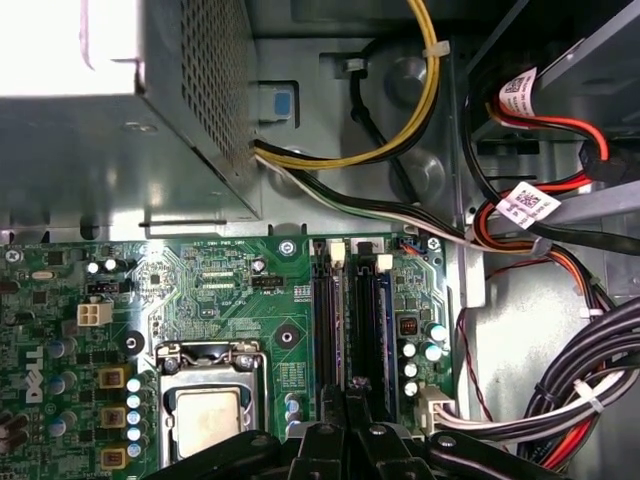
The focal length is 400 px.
Say the depth of the green motherboard at [221, 299]. Measure in metres. -> 0.193
Give me the depth of the spot at [550, 382]. Measure in metres. -> 0.152
Camera-to-spot at [569, 314] range? Measure in metres. -> 0.216
Could you estimate how far the spot at [490, 126] is from the camera? Measure in metres. -> 0.185
